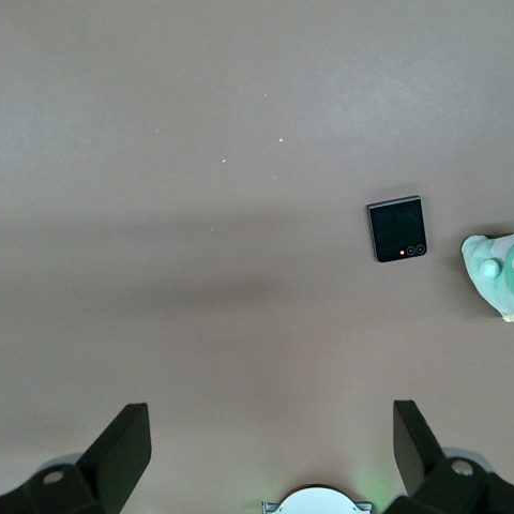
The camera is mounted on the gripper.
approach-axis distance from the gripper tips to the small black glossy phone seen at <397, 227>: 42 centimetres
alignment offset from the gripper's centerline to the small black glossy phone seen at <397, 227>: 15 centimetres to the right and 5 centimetres up
